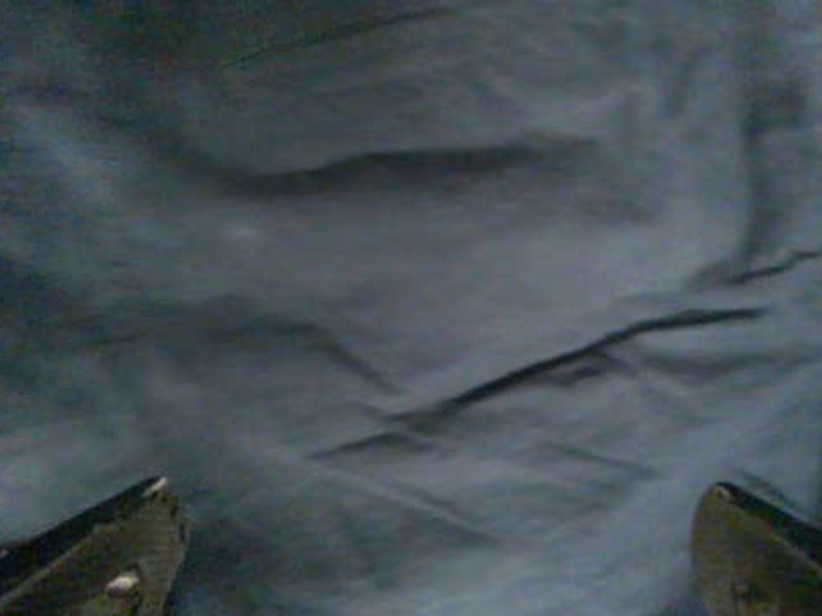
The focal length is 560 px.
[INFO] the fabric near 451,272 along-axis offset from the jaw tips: 13.7 cm
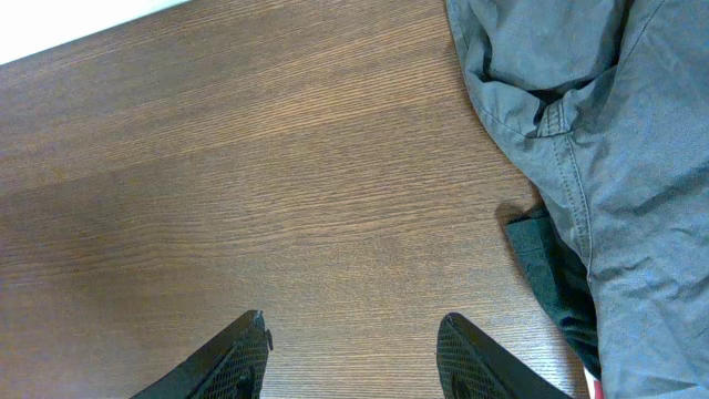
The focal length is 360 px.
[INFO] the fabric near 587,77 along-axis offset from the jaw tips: 17.9 cm
